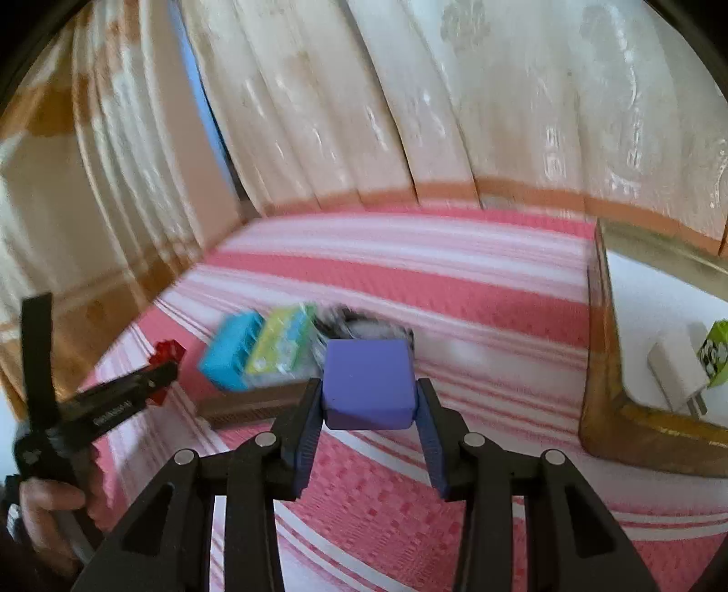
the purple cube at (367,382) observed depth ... 114 mm
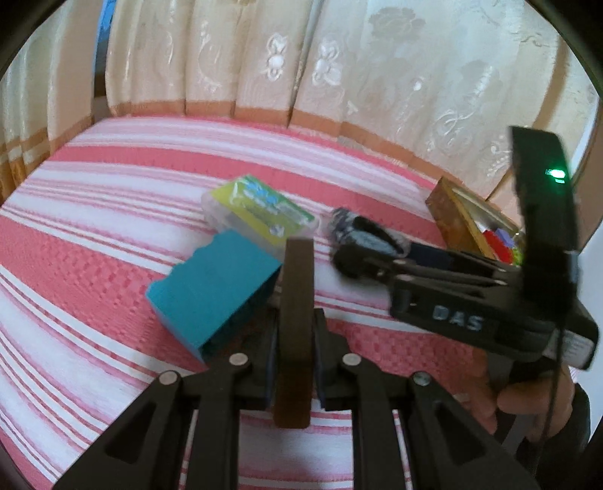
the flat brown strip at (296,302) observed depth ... 108 mm
